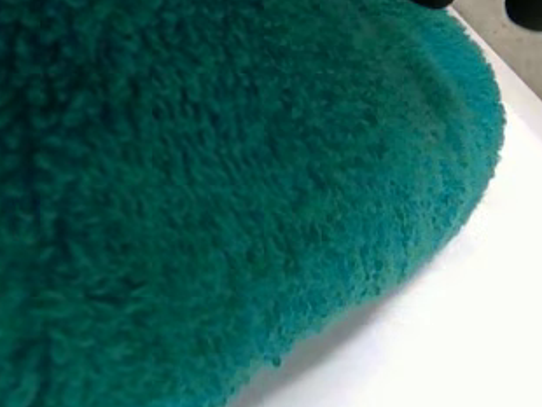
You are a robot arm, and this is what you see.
Query: Does the surface at <420, 399> or the surface at <486, 9> sit farther from the camera?
Result: The surface at <486, 9>.
Query: How far is it from the surface at <511, 386> over to the surface at <535, 395>?
Result: approx 1.2 cm
Query: Tell me whether the surface at <345, 324> is closer to the camera than the surface at <535, 395>. True or false?
Result: true
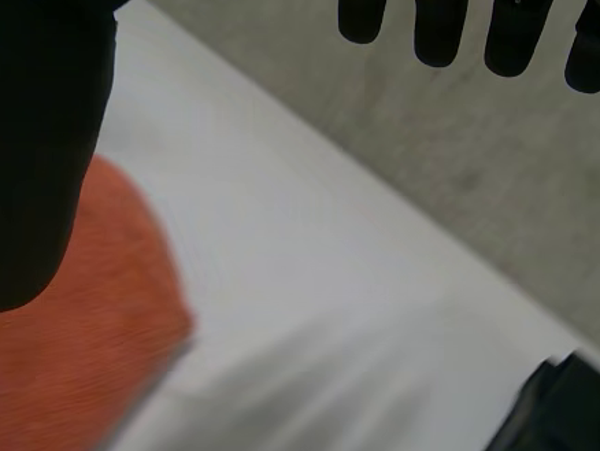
Query: Does the surface at <181, 19> or the surface at <395, 78> sit farther from the camera?
Result: The surface at <181, 19>.
Query: How far is it from the surface at <181, 19> over to the towel at <14, 385>?
Result: approx 75.0 cm
Query: Tell me whether the surface at <534, 258> is closer to the camera than the towel at <14, 385>. True or false?
Result: false
